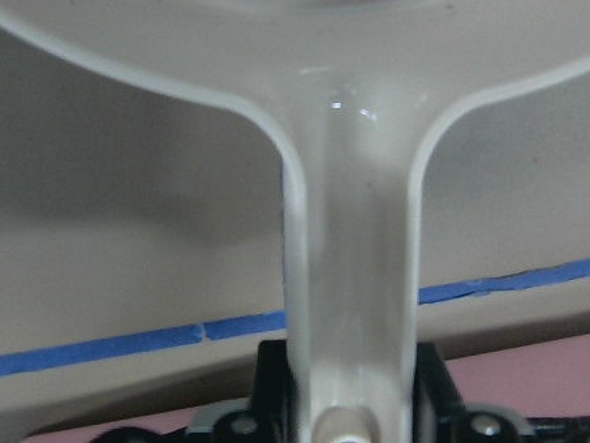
**Question:** What's the camera's distance to point (490, 269)?
**Answer:** 240mm

**Question:** Now determine: point (357, 91) or point (89, 72), which is farther from the camera?
**Answer:** Point (89, 72)

**Question:** Given point (78, 370) and point (582, 278), return the one closer to the camera.
**Answer:** Point (78, 370)

**Question:** From where this photo was taken, how far away is point (360, 385)?
**Answer:** 148mm

**Question:** Estimate the distance between the camera and point (473, 129).
**Answer:** 215mm

